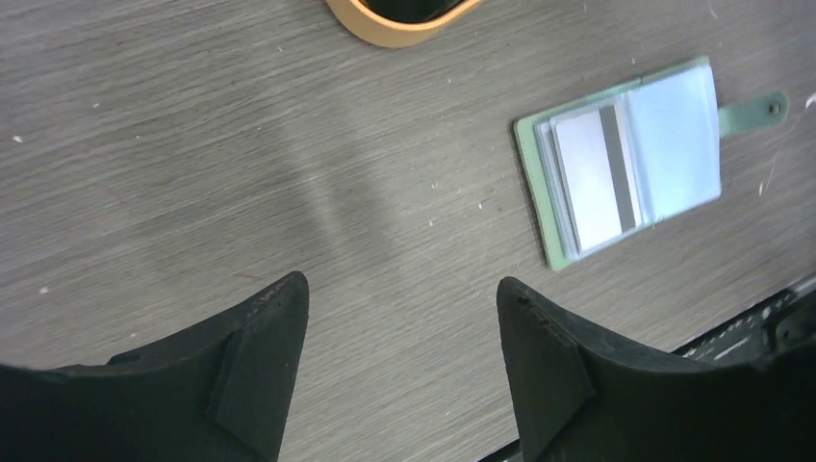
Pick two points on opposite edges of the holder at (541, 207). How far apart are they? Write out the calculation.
True span ~ 17.8 cm
Edges: (529, 197), (788, 107)
Span in the image = sqrt((788 - 529)**2 + (197 - 107)**2) = 274 px
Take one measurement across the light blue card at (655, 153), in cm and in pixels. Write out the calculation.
True span ~ 17.8 cm
Edges: (529, 197), (789, 107)
Span in the image = sqrt((789 - 529)**2 + (197 - 107)**2) = 275 px
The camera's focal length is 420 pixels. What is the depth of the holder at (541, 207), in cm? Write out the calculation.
Depth = focal length * true span / span in the image = 420 * 17.8 / 274 = 27.3 cm
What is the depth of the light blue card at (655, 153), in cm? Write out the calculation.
Depth = focal length * true span / span in the image = 420 * 17.8 / 275 = 27.2 cm
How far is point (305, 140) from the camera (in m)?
0.229
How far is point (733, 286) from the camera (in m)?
0.342
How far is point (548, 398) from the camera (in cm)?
9.4
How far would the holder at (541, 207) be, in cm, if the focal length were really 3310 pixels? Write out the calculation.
Depth = focal length * true span / span in the image = 3310 * 17.8 / 274 = 215.0 cm
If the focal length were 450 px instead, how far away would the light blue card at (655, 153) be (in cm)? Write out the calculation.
Depth = focal length * true span / span in the image = 450 * 17.8 / 275 = 29.1 cm
